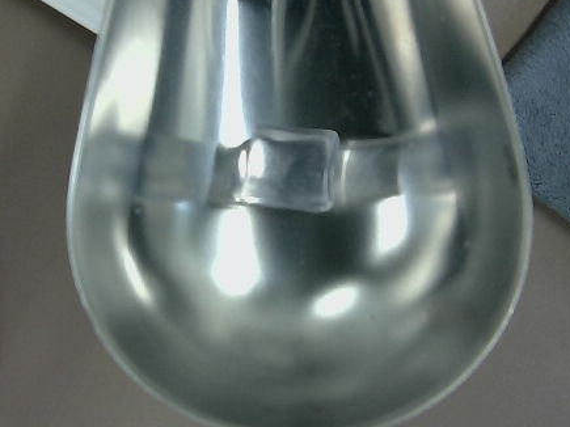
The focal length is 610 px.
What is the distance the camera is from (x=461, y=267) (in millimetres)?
203

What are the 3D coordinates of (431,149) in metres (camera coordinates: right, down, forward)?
(0.048, -0.021, 0.204)

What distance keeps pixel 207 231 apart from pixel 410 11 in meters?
0.102

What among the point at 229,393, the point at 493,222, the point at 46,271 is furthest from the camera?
the point at 46,271

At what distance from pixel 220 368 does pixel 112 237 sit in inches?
1.97

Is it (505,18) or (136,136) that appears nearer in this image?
(136,136)

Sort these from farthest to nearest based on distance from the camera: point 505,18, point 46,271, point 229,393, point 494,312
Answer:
point 46,271 > point 505,18 > point 494,312 > point 229,393

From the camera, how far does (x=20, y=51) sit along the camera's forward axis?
1.002ft

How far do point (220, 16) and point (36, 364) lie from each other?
0.818ft

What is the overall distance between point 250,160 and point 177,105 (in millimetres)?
30

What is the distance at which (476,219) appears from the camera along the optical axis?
21.4 centimetres

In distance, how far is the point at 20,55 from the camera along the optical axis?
306 mm

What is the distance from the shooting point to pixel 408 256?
0.644ft

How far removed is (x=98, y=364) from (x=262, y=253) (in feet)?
0.676

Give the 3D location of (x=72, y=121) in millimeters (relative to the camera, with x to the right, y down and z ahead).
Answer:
(-112, -49, 315)

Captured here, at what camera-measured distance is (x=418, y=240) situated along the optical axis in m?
0.198

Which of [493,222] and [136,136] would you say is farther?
[493,222]

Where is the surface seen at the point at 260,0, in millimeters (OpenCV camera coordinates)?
(-8, -69, 198)

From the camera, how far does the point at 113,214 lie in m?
0.179

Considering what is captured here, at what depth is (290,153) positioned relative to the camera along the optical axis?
192 millimetres

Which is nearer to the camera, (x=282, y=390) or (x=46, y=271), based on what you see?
(x=282, y=390)

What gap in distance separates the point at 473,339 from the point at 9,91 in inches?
10.09

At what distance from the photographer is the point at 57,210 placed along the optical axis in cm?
32.6
